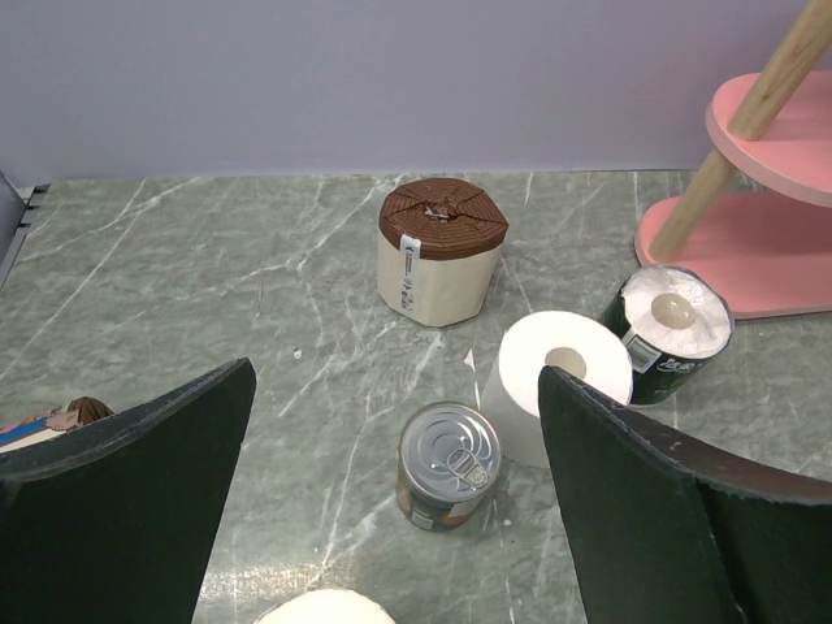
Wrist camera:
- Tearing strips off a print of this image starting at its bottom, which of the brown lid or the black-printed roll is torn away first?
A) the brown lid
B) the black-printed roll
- B
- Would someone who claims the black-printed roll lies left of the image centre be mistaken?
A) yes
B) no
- A
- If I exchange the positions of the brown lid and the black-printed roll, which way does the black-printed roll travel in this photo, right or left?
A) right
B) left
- B
